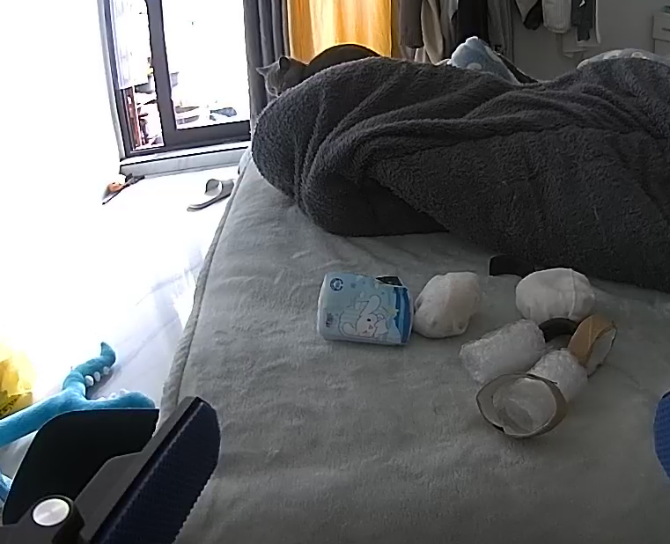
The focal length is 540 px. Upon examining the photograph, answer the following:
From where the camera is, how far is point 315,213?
0.648 m

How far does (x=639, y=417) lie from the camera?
0.323 meters

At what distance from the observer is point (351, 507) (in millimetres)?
302

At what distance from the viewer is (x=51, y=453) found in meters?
0.611

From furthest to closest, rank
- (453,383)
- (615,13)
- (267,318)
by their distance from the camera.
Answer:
(615,13), (267,318), (453,383)

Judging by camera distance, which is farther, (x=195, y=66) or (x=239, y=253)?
(x=195, y=66)

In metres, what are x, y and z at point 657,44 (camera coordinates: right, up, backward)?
(1.557, 1.132, -2.157)

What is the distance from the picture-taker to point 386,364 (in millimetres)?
414

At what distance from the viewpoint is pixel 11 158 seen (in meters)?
1.535

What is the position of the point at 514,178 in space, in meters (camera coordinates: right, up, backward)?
(0.188, 0.099, -0.543)

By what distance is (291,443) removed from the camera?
1.158 feet

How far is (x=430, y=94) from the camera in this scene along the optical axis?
0.653 metres

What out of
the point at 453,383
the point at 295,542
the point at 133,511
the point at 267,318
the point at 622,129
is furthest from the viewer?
the point at 622,129

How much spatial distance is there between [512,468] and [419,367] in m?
0.121

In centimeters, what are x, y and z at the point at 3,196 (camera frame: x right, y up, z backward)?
(-107.6, 21.5, -148.6)

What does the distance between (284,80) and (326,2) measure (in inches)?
33.71

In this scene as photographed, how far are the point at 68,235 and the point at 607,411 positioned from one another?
2.018 meters

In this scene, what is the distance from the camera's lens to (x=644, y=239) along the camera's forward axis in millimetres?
470

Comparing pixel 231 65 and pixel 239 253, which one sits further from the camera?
pixel 231 65

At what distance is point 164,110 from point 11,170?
112.8 cm

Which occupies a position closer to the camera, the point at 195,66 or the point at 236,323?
the point at 236,323

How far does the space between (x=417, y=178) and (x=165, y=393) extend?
13.32 inches

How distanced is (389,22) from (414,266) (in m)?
1.829
